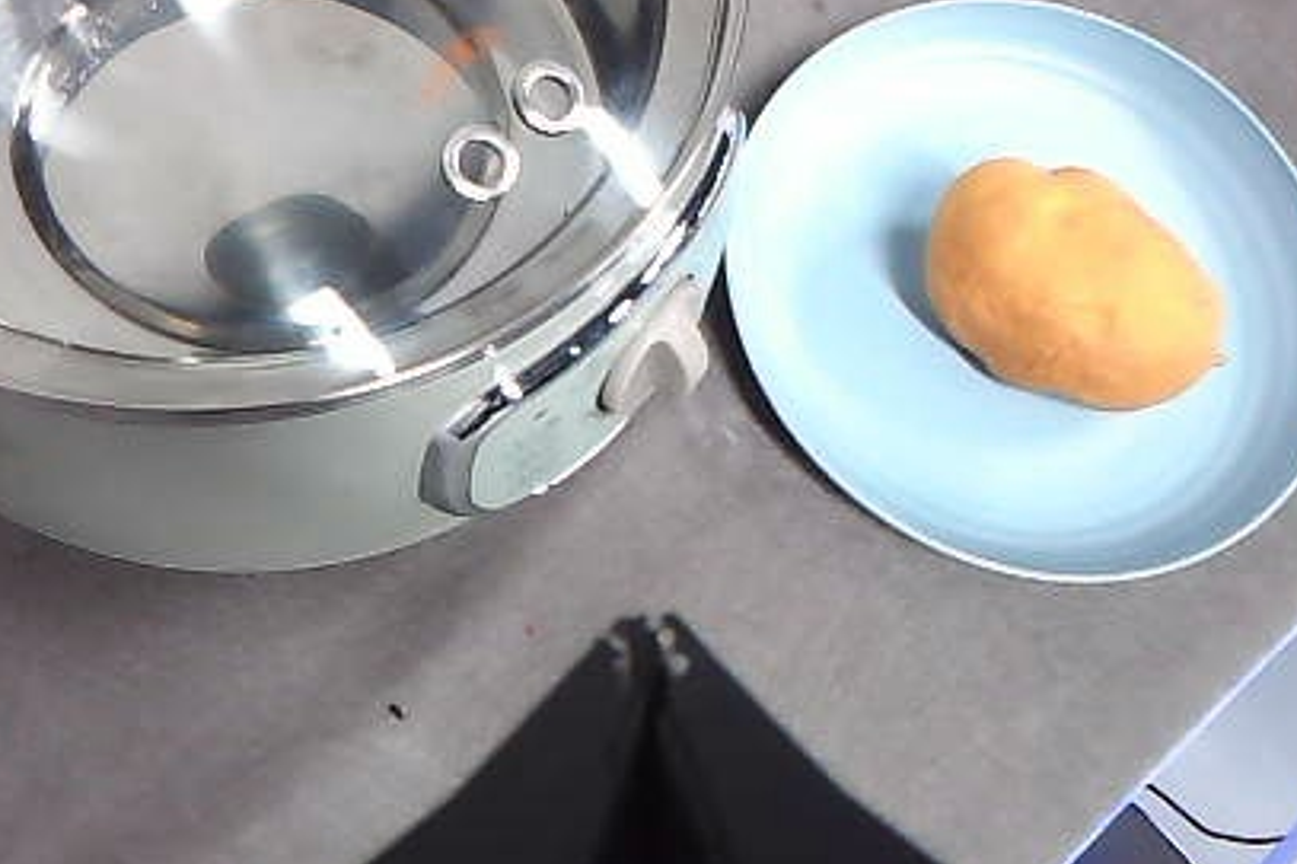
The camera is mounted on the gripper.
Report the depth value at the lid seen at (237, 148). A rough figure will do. 41 cm
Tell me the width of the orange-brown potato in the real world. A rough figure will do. 9 cm
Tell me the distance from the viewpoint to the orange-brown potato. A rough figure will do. 41 cm
